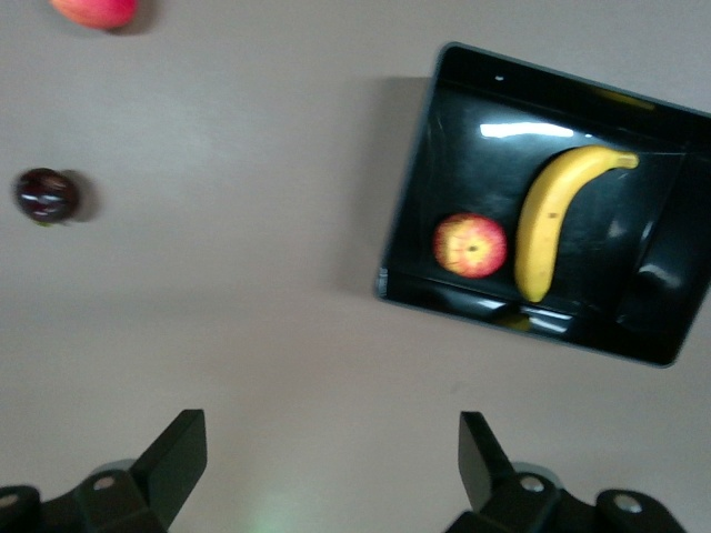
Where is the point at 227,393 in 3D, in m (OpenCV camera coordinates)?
(-0.174, 0.162, 0.567)

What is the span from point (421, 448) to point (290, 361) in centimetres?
21.6

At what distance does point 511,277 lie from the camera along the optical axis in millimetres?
521

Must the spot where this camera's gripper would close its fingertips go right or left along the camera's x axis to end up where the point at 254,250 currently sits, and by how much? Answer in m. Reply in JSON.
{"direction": "left", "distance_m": 0.114}

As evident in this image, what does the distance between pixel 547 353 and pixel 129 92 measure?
58.5 cm

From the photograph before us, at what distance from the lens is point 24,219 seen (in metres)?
0.510

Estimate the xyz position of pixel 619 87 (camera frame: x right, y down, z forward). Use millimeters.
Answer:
(284, -201, 465)

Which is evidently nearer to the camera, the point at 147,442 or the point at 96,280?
the point at 96,280

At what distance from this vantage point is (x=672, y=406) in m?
0.565

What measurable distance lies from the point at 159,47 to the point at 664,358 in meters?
0.629

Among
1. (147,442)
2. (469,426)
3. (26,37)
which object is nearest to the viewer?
(469,426)

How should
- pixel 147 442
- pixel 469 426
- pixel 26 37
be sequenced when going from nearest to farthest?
1. pixel 469 426
2. pixel 26 37
3. pixel 147 442

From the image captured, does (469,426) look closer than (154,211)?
Yes

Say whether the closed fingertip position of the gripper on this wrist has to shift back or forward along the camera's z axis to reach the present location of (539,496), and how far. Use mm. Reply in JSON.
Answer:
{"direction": "back", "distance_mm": 64}

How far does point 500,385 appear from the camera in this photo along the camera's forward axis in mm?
560

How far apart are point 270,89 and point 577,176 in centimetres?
34.3

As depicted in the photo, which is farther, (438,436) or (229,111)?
(438,436)

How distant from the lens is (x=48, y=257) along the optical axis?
52.1 cm

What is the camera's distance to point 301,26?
45.4cm

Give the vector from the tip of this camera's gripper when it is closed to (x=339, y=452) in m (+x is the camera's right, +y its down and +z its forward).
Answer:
(-0.017, 0.186, 0.424)

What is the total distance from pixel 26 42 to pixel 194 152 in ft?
0.675

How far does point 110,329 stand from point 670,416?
0.742 metres

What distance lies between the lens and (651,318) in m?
0.483

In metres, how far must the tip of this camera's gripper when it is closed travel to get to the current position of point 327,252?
0.364

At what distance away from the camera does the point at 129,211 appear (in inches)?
19.94

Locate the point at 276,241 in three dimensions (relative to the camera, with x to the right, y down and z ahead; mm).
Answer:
(-99, -35, 513)

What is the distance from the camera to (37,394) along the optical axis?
22.44 inches
